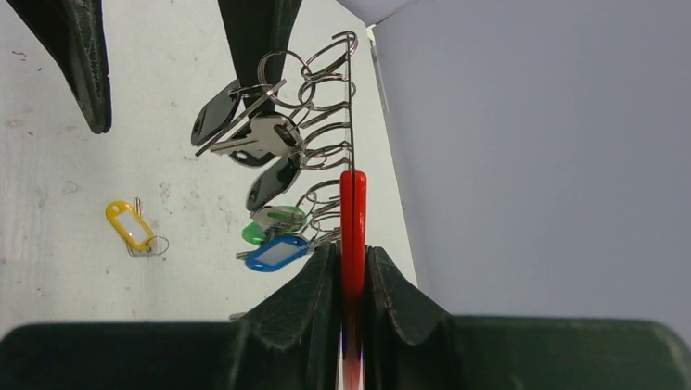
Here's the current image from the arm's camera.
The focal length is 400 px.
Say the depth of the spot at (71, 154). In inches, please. It's about 13.3 inches away.
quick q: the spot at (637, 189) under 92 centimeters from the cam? Yes
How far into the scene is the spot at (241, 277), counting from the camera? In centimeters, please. Somewhere near 43.2 centimeters.
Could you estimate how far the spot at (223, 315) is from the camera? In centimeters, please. Roughly 40.2 centimeters.
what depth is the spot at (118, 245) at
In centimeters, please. 34.3 centimeters or so.
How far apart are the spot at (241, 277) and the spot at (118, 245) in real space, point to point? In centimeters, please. Around 12.8 centimeters.
